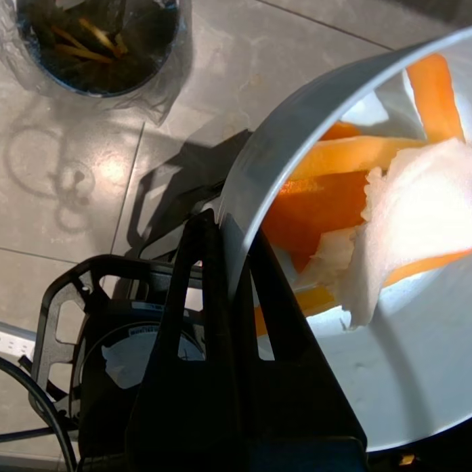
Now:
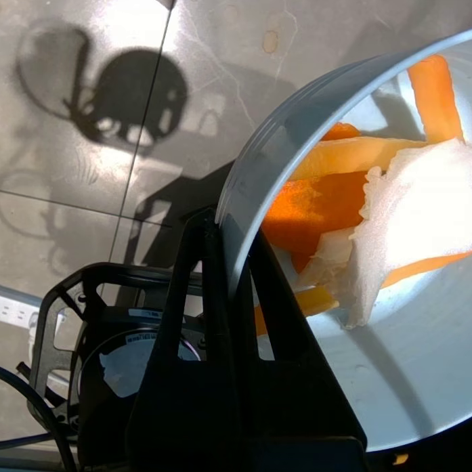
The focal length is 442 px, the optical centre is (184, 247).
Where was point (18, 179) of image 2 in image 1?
[23, 241]
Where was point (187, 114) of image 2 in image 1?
[161, 189]
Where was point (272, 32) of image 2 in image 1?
[230, 126]
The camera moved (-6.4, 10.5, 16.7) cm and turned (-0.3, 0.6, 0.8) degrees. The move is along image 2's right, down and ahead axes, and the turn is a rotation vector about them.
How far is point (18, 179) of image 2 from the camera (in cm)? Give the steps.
Match in image 1: (23, 241)
Lens distortion: small
Without the rotation = (23, 241) rotated by (0.3, -0.6, -0.8) degrees = (18, 241)
Shift in y = 241 − 179 = 62 px
Pixels from centre = 241 − 247 = -6 px
Depth = (focal length × move down − pixels from centre × move ahead) ÷ shift = (442 × 10.5 − (-6) × 16.7) ÷ 62 = (4641 − (-100.2)) ÷ 62 = 4741.2 ÷ 62 = 76.5 cm
